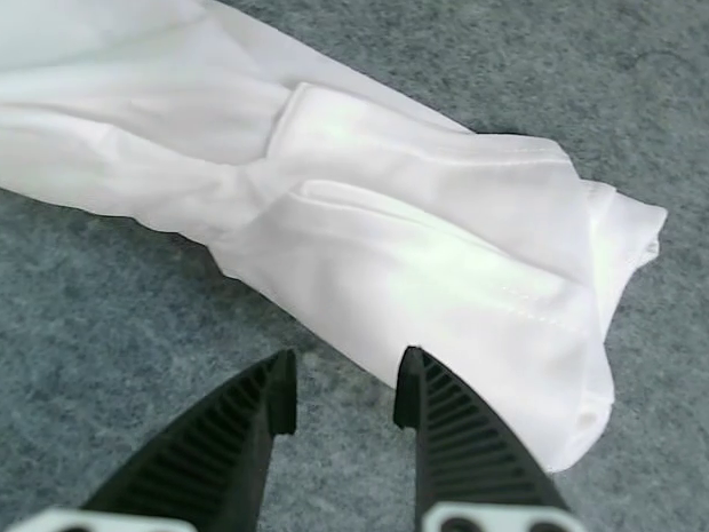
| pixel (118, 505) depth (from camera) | 77 millimetres. |
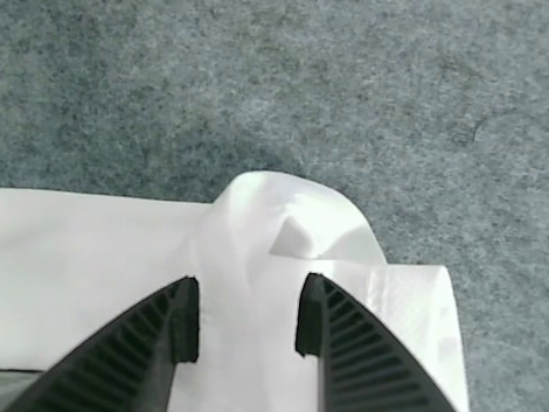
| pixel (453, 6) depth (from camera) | 198 millimetres. |
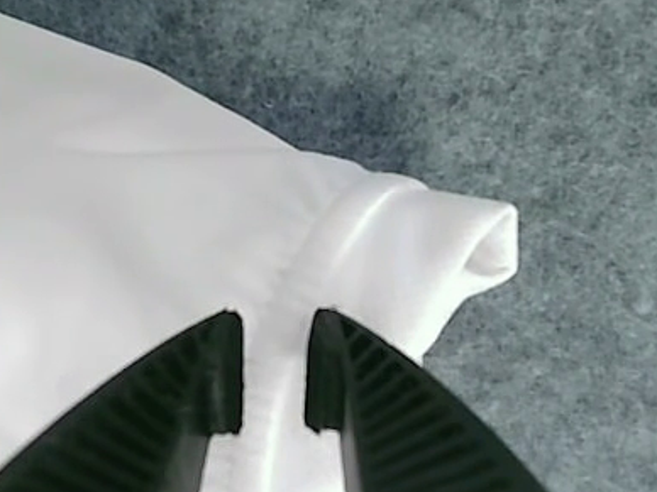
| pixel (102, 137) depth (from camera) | 152 millimetres. |
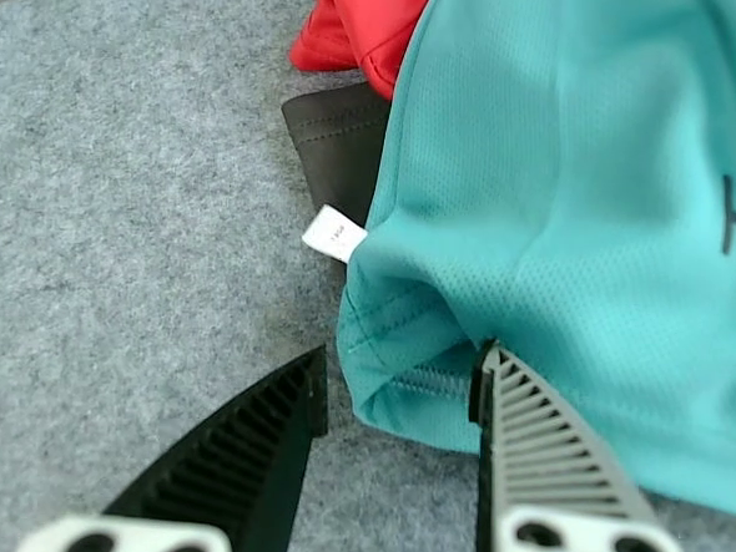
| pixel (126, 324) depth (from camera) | 182 millimetres. |
